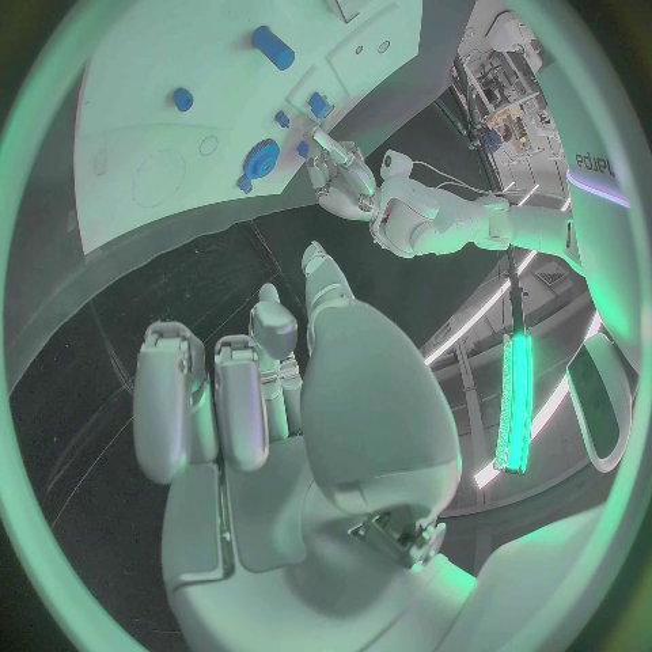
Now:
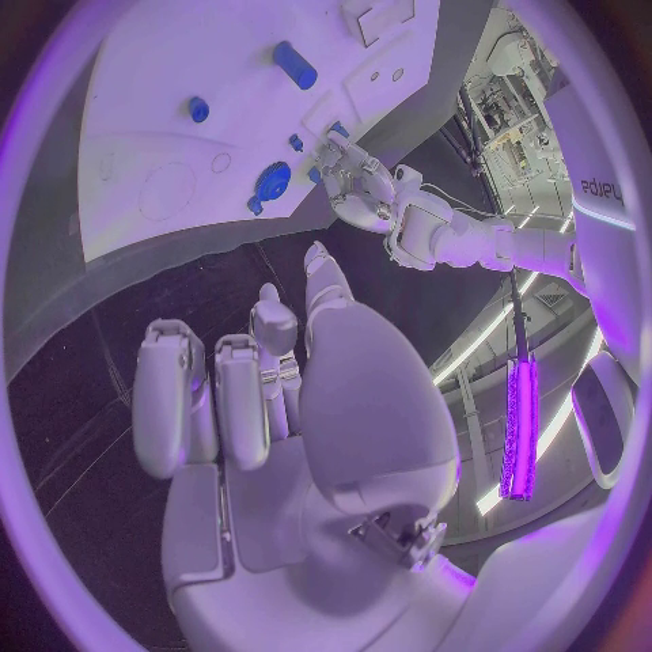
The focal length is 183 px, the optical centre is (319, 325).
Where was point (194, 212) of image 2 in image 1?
[186, 195]
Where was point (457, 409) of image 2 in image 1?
[455, 384]
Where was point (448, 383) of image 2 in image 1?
[447, 358]
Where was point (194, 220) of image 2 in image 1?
[186, 203]
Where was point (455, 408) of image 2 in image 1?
[454, 382]
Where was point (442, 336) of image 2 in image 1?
[439, 310]
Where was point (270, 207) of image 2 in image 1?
[261, 184]
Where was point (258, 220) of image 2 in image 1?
[250, 198]
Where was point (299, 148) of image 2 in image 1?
[286, 124]
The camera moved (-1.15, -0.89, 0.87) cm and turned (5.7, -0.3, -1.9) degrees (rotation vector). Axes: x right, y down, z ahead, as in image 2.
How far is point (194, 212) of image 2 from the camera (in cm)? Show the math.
In image 1: (186, 195)
Lens distortion: too large to triangulate
Depth by eye ≈ 18.5 cm
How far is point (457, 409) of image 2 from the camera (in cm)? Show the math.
In image 1: (455, 384)
Lens distortion: too large to triangulate
Depth by eye ≈ 220.6 cm
